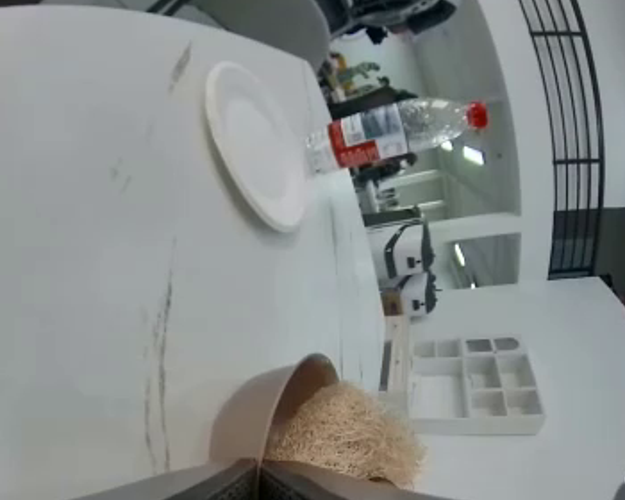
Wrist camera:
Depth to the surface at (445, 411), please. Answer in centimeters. About 203.2 centimeters.
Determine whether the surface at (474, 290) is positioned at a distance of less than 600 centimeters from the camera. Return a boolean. True
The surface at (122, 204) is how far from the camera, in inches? About 4.0 inches.
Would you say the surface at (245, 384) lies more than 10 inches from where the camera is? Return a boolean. False
